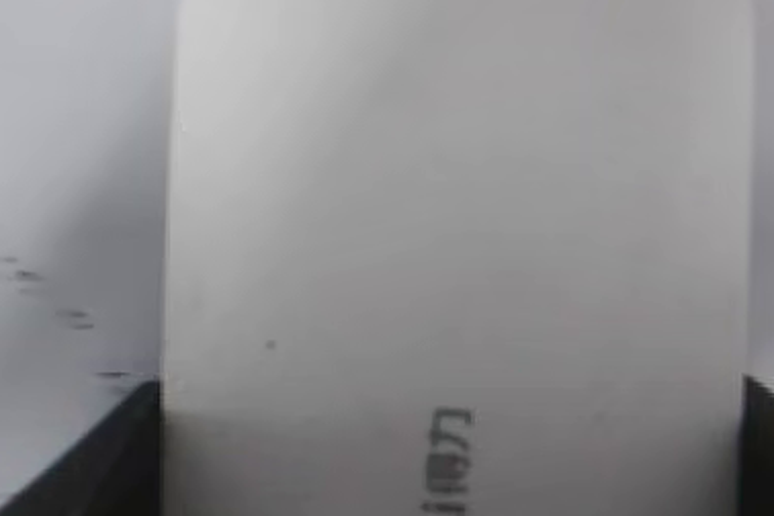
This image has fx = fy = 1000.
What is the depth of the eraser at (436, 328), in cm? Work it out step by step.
Physical size ≈ 6.0 cm
Opposite edges: (164, 320), (743, 337)
Size in the image = √((743 − 164)² + (337 − 320)²) = 579 px
Depth = focal length × physical size / size in the image = 1000 × 6.0 / 579 = 10.4 cm
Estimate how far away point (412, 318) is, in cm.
10.3
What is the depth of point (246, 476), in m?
0.103
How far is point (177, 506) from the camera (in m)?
0.105
